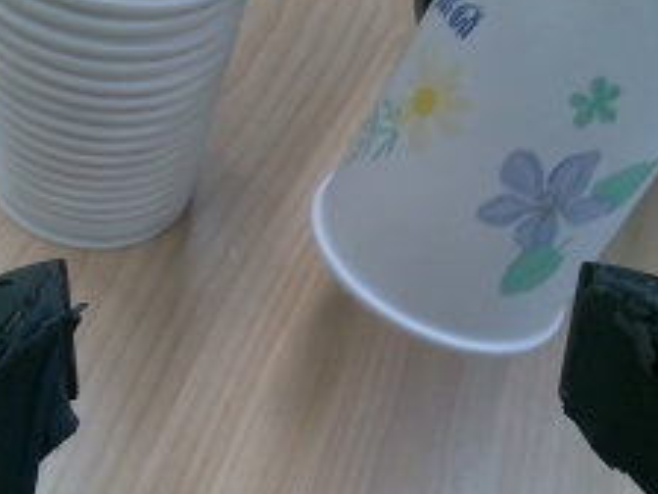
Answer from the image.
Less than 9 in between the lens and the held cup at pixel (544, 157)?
yep
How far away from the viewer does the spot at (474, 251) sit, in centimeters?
13.7 cm
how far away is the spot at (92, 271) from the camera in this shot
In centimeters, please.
19.8 cm
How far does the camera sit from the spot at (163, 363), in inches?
7.5 in
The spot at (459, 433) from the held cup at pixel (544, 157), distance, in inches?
4.6 in
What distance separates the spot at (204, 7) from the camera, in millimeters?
144 mm
